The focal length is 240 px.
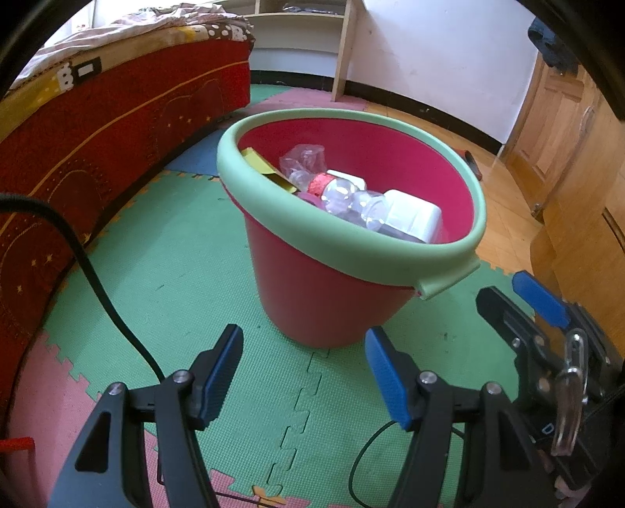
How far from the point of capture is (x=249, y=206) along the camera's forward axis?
5.14 inches

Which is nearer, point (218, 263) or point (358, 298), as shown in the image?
point (358, 298)

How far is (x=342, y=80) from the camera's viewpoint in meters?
1.213

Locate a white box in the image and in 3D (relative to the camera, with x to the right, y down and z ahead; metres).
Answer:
[410,215], at (0.077, -0.037, 0.155)

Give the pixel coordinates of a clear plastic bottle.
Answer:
(344, 194)

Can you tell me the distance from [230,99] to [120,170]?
0.546m

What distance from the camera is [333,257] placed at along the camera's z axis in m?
0.125

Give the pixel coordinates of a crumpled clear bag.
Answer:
(303, 158)

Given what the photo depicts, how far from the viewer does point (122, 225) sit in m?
0.452

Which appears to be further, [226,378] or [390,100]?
[390,100]

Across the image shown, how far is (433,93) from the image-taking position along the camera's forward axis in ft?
3.850

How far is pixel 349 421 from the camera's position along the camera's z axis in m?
0.276

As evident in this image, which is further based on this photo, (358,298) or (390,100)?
(390,100)

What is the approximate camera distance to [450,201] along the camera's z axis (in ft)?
0.729

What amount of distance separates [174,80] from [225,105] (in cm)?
30.4

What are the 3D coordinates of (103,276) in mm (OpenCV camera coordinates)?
(-409, 19, 365)

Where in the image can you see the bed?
(98, 129)

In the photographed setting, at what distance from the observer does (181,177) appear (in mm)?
573

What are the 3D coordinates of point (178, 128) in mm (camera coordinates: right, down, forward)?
(-380, -425, 573)

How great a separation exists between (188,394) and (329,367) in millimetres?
284

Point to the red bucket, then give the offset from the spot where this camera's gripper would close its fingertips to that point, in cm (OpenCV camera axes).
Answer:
[332, 297], offset (2.5, -1.0, 6.3)

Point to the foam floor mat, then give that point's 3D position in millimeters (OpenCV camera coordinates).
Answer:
(188,274), at (-204, 12, 393)

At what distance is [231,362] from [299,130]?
0.885 ft
